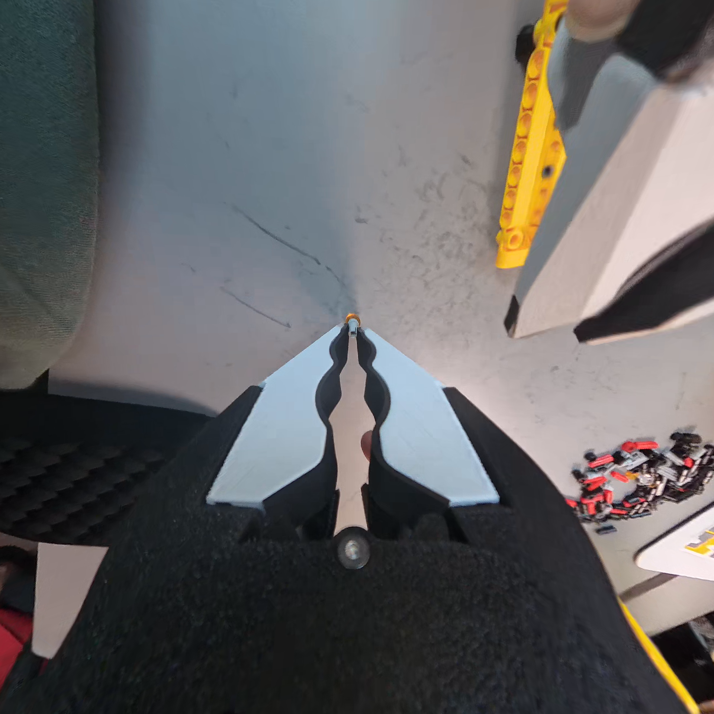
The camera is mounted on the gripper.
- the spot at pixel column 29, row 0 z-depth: 7.7 cm
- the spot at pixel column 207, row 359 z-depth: 16.6 cm
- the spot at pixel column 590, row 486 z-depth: 23.8 cm
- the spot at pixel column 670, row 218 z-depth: 4.9 cm
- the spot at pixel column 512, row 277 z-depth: 15.2 cm
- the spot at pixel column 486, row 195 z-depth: 13.1 cm
